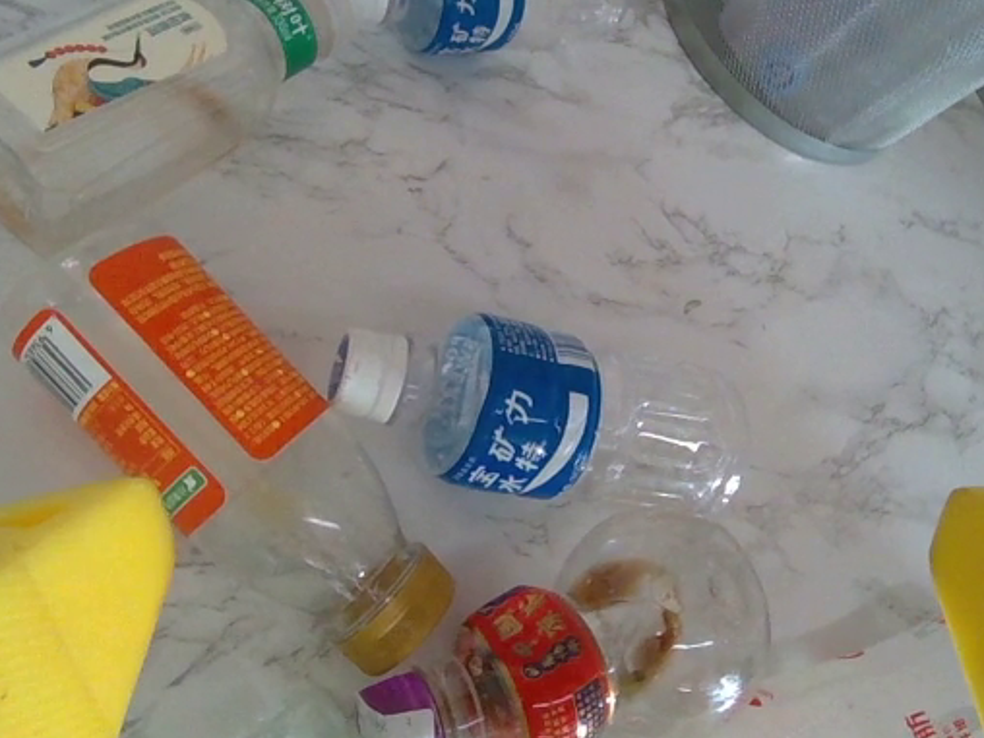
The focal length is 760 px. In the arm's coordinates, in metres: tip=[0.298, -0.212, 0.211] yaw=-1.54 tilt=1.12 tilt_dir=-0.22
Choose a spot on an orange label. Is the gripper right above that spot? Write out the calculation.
Orange label: pixel (155, 285)
Going straight down, the gripper lands at: (278, 652)
Gap right in the image ≈ -0.062 m
Gap up in the image ≈ 0.090 m
Image right, in the arm's axes = (cos(yaw), sin(yaw)) = (cos(-1.54), sin(-1.54)) = (0.031, -1.000)
Image up, in the arm's axes = (-sin(yaw), cos(yaw)) = (1.000, 0.031)
Move = gap right × image right + gap up × image up = -0.062 × (0.031, -1.000) + 0.090 × (1.000, 0.031) = (0.088, 0.065) m
Target = tip + move = (0.298, -0.212) + (0.088, 0.065) = (0.386, -0.147) m
Length of the move = √(0.088² + 0.065²) = 0.109 m
Lined up (within 0.02 m)? 0.109 ≥ 0.02, so no
